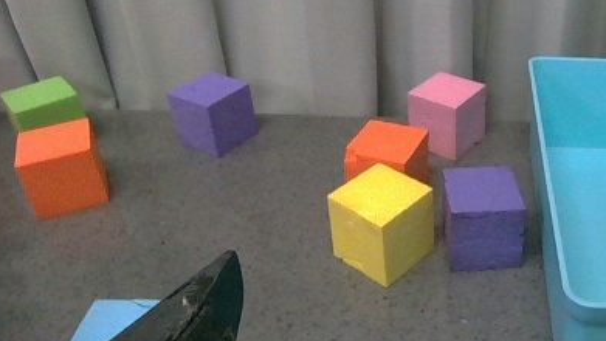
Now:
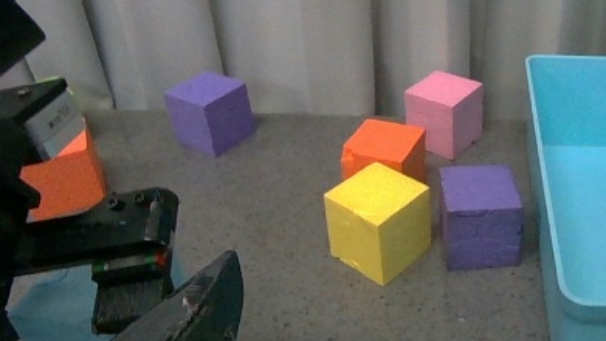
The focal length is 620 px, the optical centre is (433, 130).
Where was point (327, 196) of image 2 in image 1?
[331, 197]
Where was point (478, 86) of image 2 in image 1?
[481, 87]
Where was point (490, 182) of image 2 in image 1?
[493, 183]
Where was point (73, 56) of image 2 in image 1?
[76, 55]
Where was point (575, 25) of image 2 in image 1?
[579, 28]
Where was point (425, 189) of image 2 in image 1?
[428, 191]
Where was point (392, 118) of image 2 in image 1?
[395, 119]
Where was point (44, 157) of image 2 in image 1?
moved
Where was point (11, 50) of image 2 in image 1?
moved
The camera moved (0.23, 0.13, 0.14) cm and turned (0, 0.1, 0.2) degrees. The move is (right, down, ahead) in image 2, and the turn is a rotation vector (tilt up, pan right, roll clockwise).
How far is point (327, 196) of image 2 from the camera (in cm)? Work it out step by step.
In image 1: (331, 197)
Lens distortion: small
Corrected for the turn = (331, 197) rotated by (0, -0.1, -0.2) degrees = (330, 197)
Parallax in x = 330 − 327 = 3 px, too small to triangulate
Depth ≈ 47.4 cm
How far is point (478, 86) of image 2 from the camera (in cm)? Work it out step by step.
In image 1: (481, 87)
Lens distortion: small
Corrected for the turn = (481, 87) rotated by (0, -0.1, -0.2) degrees = (480, 87)
Parallax in x = 480 − 478 = 2 px, too small to triangulate
Depth ≈ 64.2 cm
